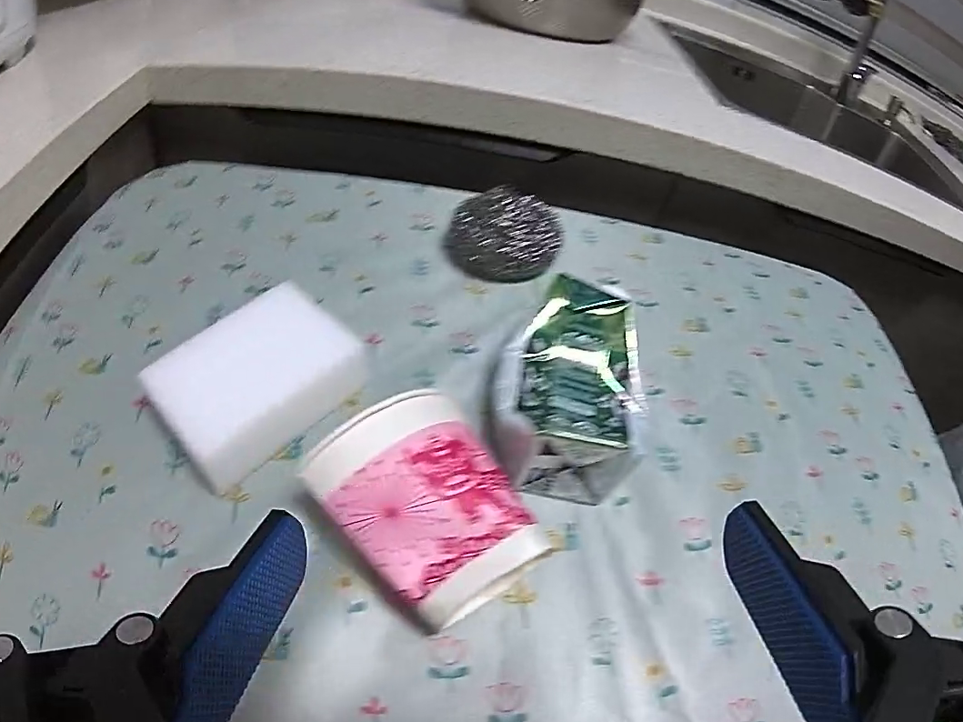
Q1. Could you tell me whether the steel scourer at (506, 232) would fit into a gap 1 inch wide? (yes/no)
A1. no

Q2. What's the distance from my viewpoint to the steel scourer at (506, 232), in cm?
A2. 34.5

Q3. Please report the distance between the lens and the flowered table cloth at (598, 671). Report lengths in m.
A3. 0.205

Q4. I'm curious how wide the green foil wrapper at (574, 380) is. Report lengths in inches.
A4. 3.2

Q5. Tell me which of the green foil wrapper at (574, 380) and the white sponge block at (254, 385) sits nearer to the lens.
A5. white sponge block

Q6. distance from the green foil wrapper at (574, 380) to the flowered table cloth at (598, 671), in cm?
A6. 14.4

